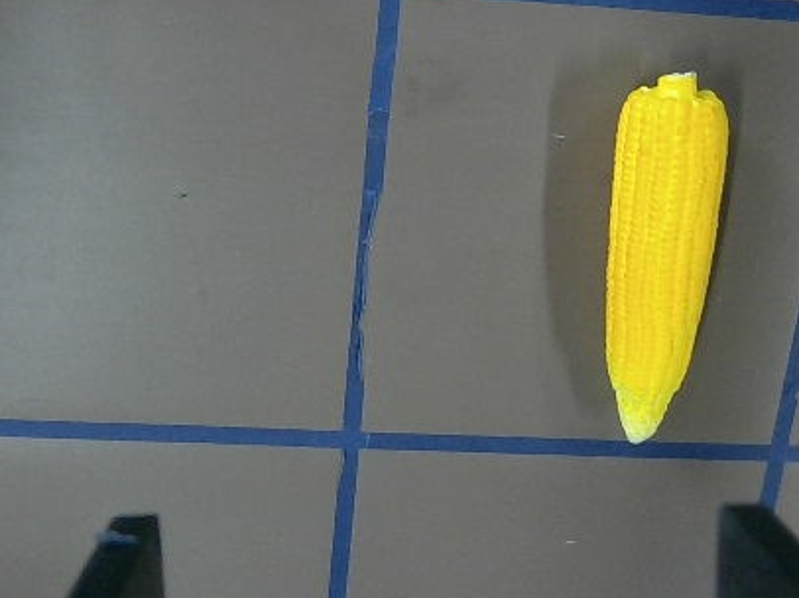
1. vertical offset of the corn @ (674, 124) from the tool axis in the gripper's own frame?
Up 6.6 cm.
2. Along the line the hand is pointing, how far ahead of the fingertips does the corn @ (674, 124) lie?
Roughly 26.3 cm.
